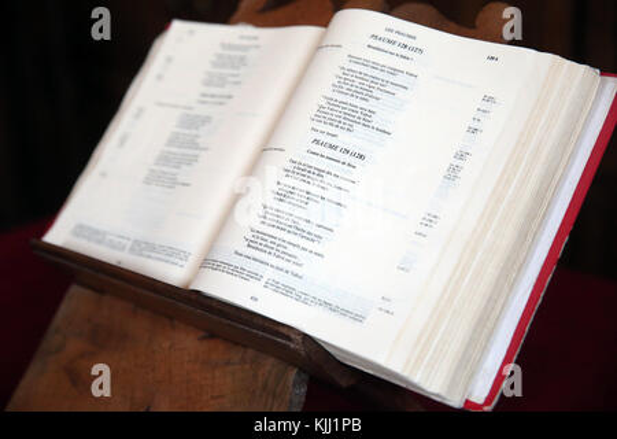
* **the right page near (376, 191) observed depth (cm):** 61.1
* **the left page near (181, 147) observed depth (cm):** 72.2
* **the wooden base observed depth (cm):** 73.5
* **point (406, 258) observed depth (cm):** 60.0
